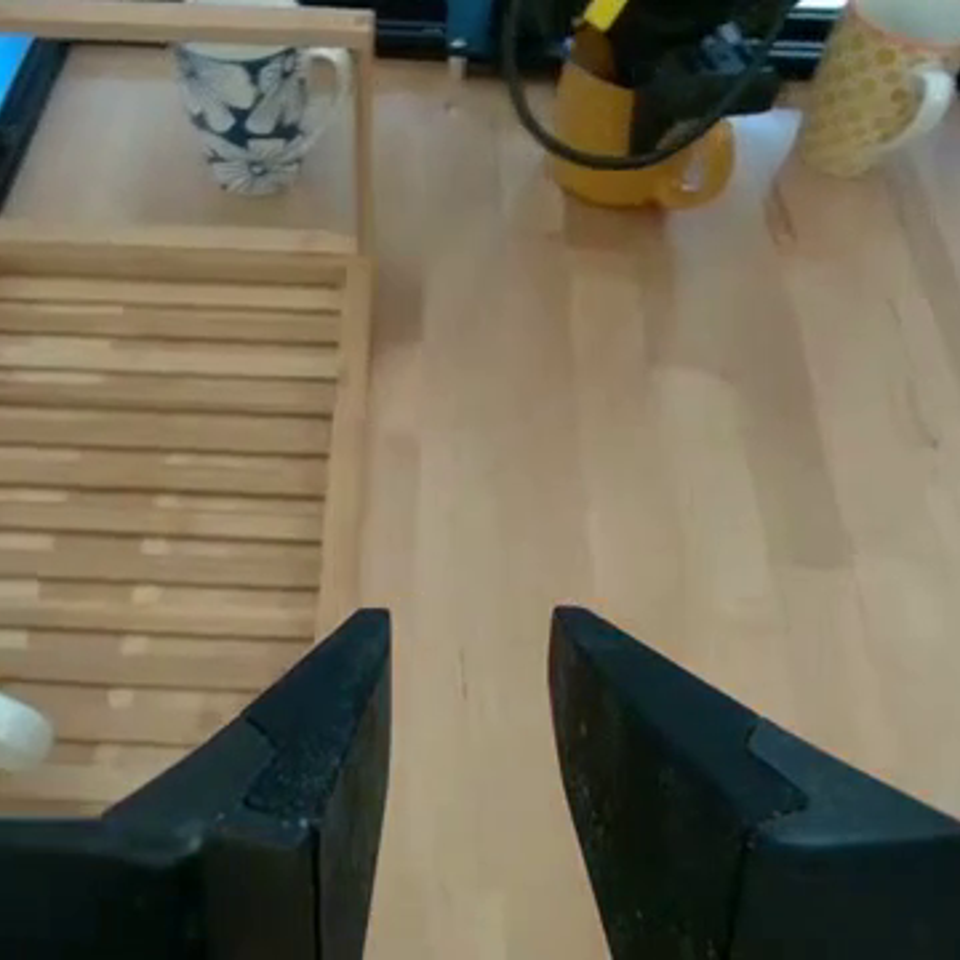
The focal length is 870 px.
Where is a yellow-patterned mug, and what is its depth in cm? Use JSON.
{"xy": [878, 94], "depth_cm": 56.6}
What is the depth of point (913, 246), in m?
0.59
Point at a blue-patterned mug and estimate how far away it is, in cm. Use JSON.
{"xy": [257, 118], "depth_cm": 54.4}
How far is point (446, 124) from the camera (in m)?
0.65
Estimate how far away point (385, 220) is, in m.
0.60
